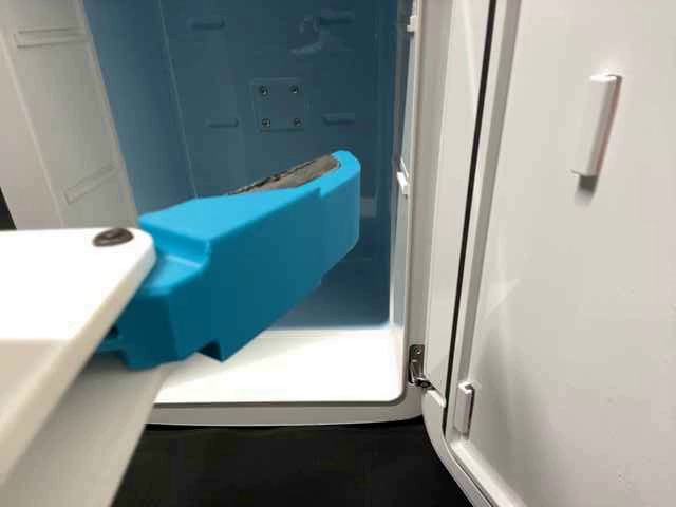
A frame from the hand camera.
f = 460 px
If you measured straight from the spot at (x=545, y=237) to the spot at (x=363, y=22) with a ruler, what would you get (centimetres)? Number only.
29.5
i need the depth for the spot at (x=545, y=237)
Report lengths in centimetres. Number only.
19.5
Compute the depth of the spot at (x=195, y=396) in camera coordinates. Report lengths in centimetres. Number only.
35.0
